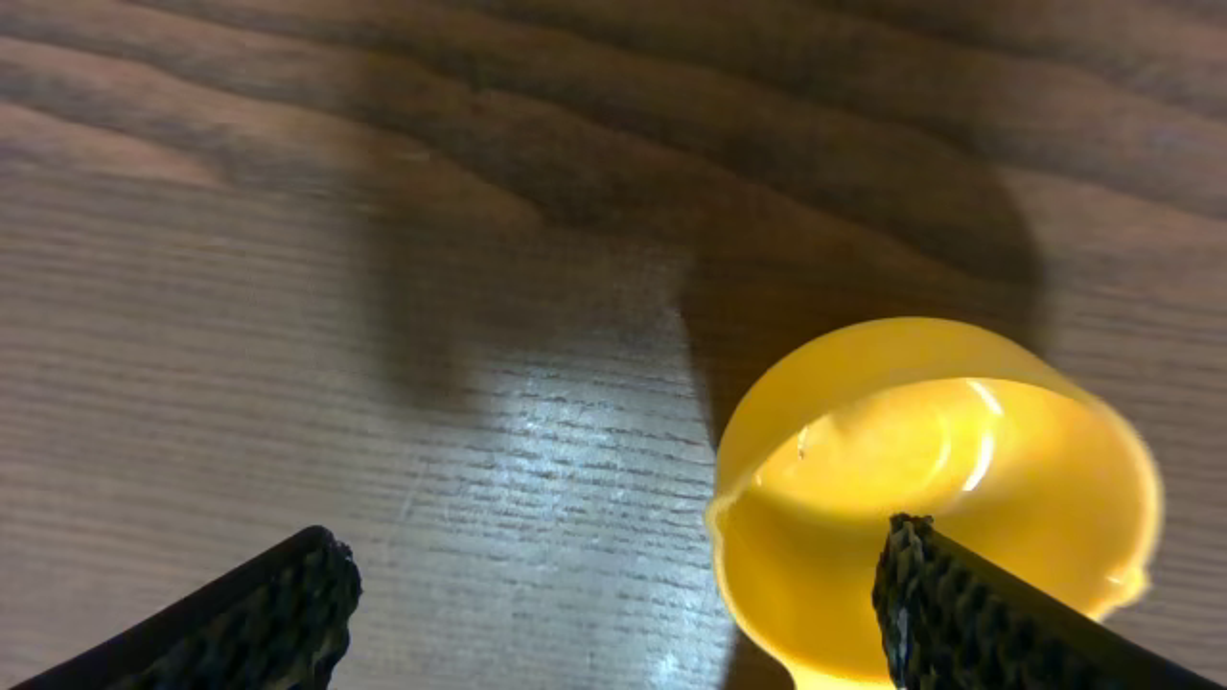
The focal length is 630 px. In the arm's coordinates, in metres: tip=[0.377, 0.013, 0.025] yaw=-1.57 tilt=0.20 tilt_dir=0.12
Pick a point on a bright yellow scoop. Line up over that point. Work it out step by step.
Bright yellow scoop: at (909, 418)
Spot straight below the gripper: (617, 472)
Gap right in the image ≈ 0.055 m
Gap up in the image ≈ 0.015 m
Image right, in the arm's axes = (cos(yaw), sin(yaw)) = (cos(-1.57), sin(-1.57)) = (0.001, -1.000)
Image up, in the arm's axes = (-sin(yaw), cos(yaw)) = (1.000, 0.001)
Move = gap right * image right + gap up * image up = 0.055 * (0.001, -1.000) + 0.015 * (1.000, 0.001) = (0.015, -0.055) m
New position = tip + move = (0.377, 0.013) + (0.015, -0.055) = (0.392, -0.042) m
Distance to move = sqrt(0.015^2 + (-0.055)^2) = 0.057 m
Lined up before moving (within 0.02 m)? 0.057 >= 0.02, so no
